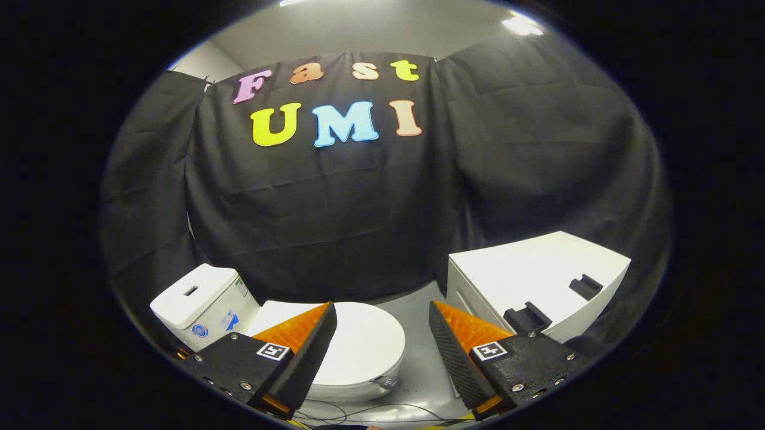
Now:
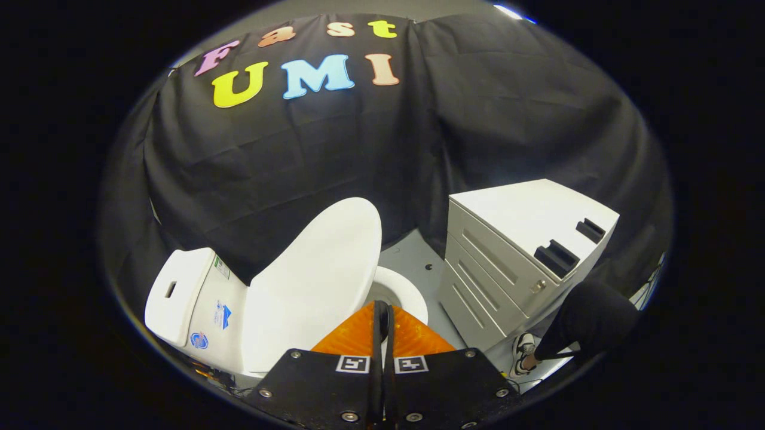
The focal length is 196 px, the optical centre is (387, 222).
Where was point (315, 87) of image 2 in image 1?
[343, 137]
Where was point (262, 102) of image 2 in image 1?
[296, 146]
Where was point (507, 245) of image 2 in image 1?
[485, 305]
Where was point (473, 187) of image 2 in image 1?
[490, 242]
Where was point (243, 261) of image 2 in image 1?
[263, 286]
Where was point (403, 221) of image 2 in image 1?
[421, 273]
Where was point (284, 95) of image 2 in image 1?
[315, 143]
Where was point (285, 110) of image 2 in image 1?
[316, 157]
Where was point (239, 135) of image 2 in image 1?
[273, 176]
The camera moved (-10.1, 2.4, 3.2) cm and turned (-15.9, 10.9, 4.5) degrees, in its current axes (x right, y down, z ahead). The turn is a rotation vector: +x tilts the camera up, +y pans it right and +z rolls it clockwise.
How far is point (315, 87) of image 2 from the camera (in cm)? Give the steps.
Match in image 1: (343, 137)
Lens distortion: too large to triangulate
Depth ~ 71.1 cm
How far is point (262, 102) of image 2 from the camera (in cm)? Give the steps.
Match in image 1: (296, 146)
Lens distortion: too large to triangulate
Depth ~ 62.9 cm
